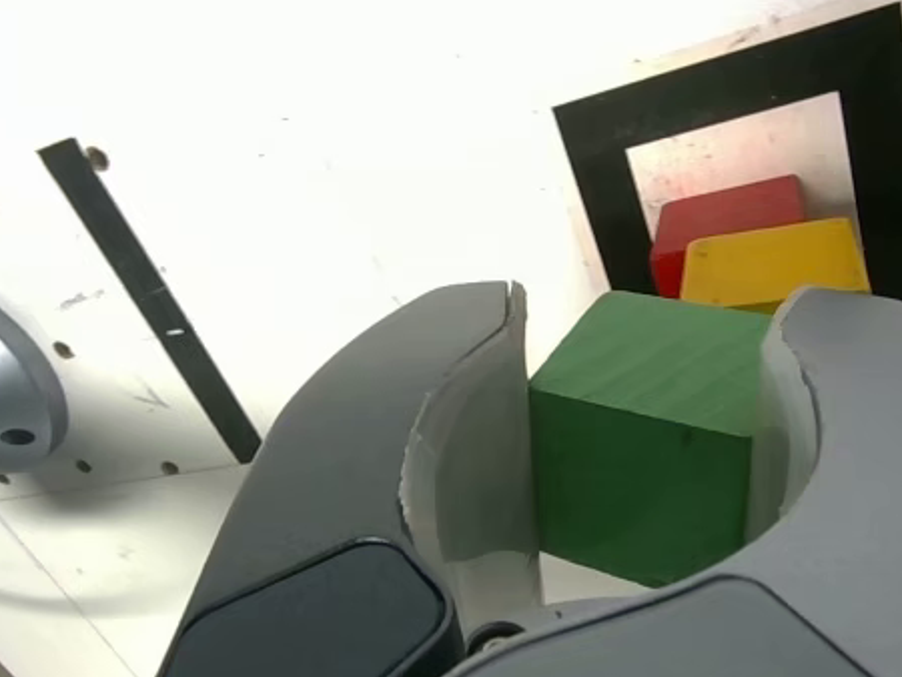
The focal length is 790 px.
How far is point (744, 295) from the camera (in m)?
0.17
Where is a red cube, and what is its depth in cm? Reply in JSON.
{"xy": [768, 203], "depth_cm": 21.9}
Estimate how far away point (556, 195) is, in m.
0.25
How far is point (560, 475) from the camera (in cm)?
12.3
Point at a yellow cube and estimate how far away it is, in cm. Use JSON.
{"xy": [742, 271], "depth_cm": 18.2}
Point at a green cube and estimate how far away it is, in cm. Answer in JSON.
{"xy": [636, 517], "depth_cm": 12.0}
